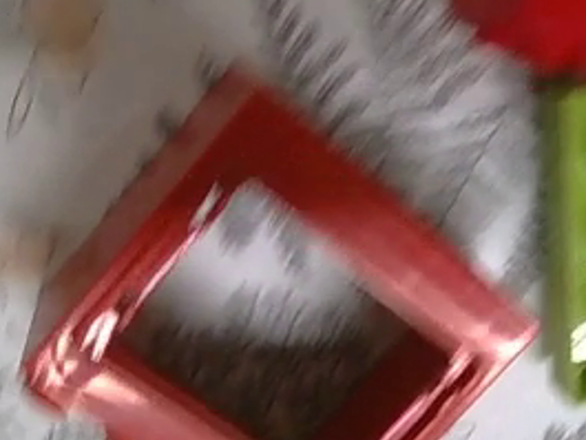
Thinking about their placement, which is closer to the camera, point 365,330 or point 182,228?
point 182,228

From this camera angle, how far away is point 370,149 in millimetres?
163

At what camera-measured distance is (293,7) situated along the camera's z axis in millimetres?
153

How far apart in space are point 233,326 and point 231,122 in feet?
0.184

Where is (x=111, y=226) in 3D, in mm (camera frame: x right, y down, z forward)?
(-31, 1, 147)

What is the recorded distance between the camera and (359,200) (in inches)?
5.21

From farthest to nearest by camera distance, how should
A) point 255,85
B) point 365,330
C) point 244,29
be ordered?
1. point 365,330
2. point 244,29
3. point 255,85

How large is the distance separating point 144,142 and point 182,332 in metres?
0.038

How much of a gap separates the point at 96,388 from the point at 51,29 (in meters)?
0.061

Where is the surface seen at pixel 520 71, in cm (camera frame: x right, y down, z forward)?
(4.3, -2.8, 16.4)

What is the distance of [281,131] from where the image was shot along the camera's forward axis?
0.418 ft

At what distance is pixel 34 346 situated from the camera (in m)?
0.136

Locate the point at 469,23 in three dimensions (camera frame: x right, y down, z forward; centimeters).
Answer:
(3.1, -3.4, 15.1)

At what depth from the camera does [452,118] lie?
0.164 m

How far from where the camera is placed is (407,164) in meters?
0.165

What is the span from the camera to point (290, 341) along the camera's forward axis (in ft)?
0.567

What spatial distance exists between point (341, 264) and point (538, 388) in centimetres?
5.4

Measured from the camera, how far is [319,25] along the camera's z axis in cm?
15.5

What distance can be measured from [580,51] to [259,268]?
70 mm

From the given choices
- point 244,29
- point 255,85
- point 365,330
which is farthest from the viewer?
point 365,330

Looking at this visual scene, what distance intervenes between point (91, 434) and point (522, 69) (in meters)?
0.110

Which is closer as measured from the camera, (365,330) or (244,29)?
(244,29)
